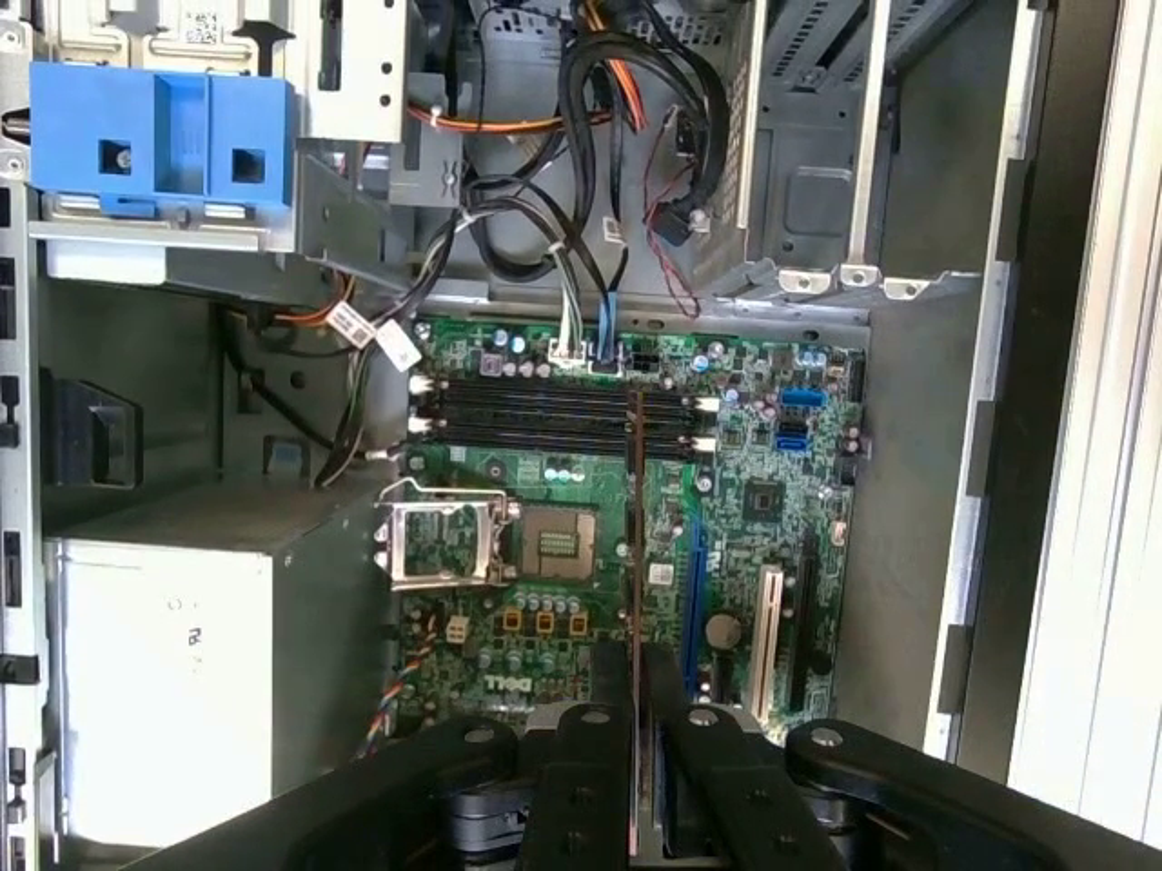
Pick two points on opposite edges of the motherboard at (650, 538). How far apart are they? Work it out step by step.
Actual size ≈ 24.4 cm
Edges: (393, 525), (844, 549)
Size in pixels = sqrt((844 - 393)^2 + (549 - 525)^2) = 452 px
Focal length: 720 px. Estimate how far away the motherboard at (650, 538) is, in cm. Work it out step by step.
Distance from the camera = focal length * actual size / size in pixels = 720 * 24.4 / 452 = 38.9 cm
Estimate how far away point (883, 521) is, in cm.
34.4
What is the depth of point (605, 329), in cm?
35.6
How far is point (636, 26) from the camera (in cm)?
32.9
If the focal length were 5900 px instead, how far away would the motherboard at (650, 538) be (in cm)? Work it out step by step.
Distance from the camera = focal length * actual size / size in pixels = 5900 * 24.4 / 452 = 318.5 cm
